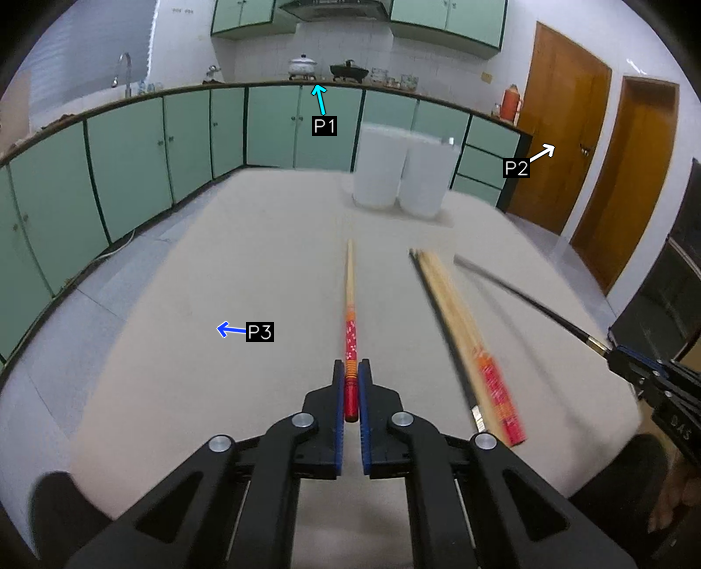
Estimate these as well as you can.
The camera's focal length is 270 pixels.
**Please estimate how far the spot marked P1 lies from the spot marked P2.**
6.8 feet

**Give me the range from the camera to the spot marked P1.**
4.7 feet

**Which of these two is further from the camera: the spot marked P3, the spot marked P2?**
the spot marked P2

